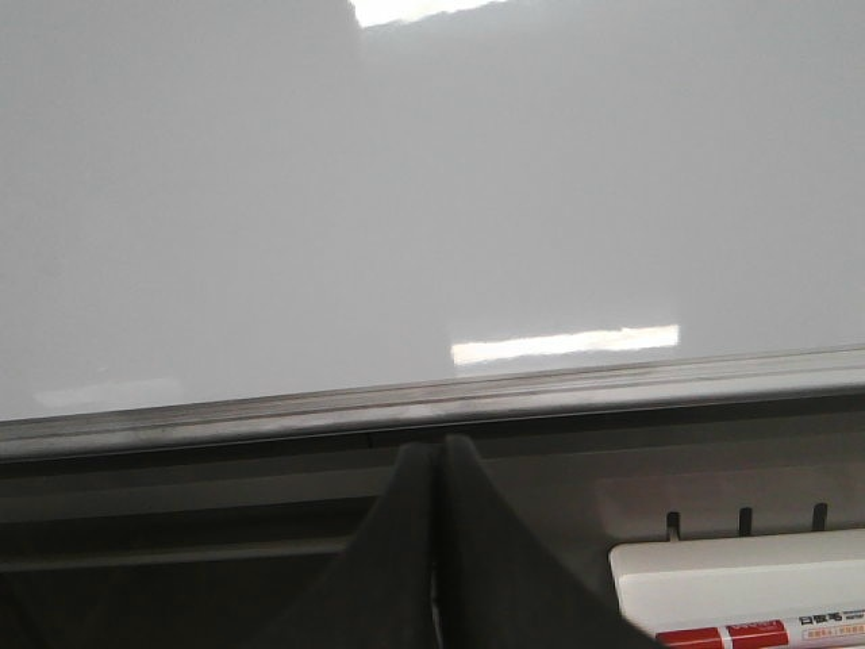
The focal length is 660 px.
Which way, up or down in the wrist camera picture, should the jaws move so they point straight at the whiteboard near (407, 177)?
1: down
2: up
Answer:
2
Aligning with the white box near (744, 588). Lateral correction? Vertical correction?
1: right by 170 mm, up by 200 mm
2: left by 170 mm, up by 200 mm
3: right by 170 mm, down by 200 mm
4: left by 170 mm, down by 200 mm
Answer:
3
Before grasping the whiteboard near (407, 177), does the gripper need to go left?
1: No
2: Yes
Answer:
2
Along the approach axis only, how far from the fingertips to the whiteboard near (407, 177)?
1: 481 mm
2: 1039 mm
3: 223 mm
Answer:
3
